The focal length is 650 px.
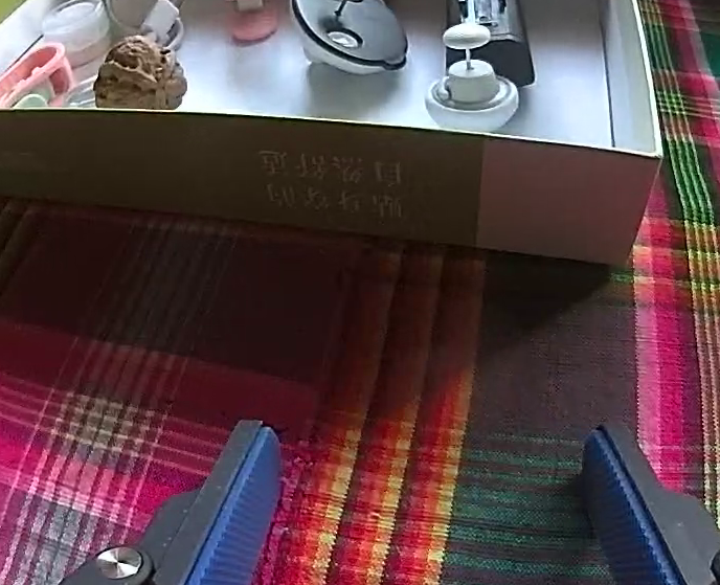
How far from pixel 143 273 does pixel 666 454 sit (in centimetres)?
13.2

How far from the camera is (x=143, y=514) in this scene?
4.82 inches

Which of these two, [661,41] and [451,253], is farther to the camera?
[661,41]

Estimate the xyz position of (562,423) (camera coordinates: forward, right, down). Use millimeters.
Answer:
(127, 41, 27)

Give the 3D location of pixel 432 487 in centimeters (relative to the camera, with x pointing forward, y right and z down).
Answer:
(12.2, 1.4, 3.8)

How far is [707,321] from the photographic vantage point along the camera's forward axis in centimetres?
13.7

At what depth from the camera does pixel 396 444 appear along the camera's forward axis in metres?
0.13

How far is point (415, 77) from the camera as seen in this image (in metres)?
0.20

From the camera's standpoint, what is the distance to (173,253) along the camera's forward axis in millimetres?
165

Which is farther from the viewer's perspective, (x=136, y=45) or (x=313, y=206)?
(x=136, y=45)

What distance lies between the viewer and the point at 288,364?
0.14 meters

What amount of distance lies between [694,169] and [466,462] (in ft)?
0.37

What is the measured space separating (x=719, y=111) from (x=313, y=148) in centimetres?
13.8

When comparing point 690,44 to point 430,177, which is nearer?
point 430,177

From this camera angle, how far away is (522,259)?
153 millimetres

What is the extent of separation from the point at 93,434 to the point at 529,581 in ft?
0.32

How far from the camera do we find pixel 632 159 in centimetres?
12.1
